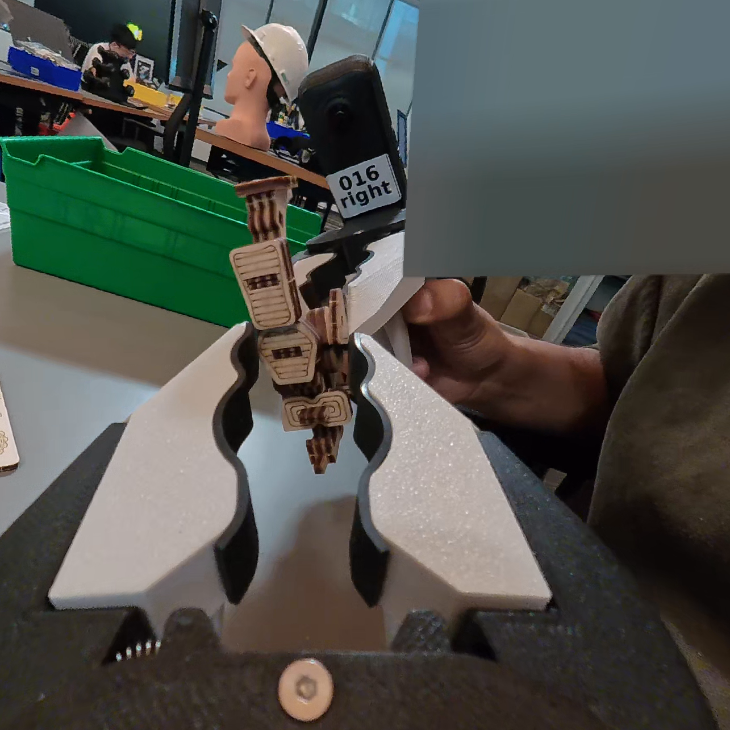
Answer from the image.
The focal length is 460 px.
Can you tell if the point at (176, 14) is closer to the camera than the point at (111, 167)? True or false?
Answer:
false
Given 13 cm, is the point at (329, 158) nearer the camera than that? True or false?
Answer:
false
Could you estimate how far the point at (582, 488) is from the camera in cm?
Answer:
about 37.5 cm
Estimate how far the point at (176, 14) lies from the point at (108, 560) in the physical scene. Use cm.
Answer:
about 128.7 cm
From where this photo was taken, how far away is the point at (195, 471) in cm?
Answer:
about 7.9 cm
Would you say the point at (108, 560) is behind the point at (287, 75), depth-wise, from the camera's view? True or false?
Answer:
false
